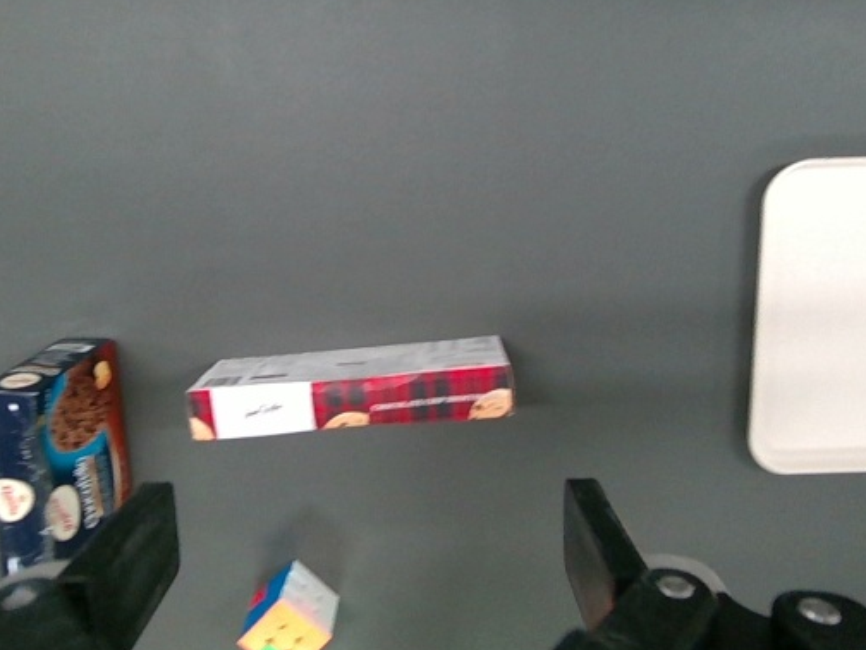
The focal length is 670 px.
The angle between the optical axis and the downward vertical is 16 degrees.
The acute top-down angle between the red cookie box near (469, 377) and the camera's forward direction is 88 degrees.
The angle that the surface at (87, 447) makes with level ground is 85 degrees.
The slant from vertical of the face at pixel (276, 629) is 82 degrees.
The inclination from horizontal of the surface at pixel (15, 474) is 3 degrees.
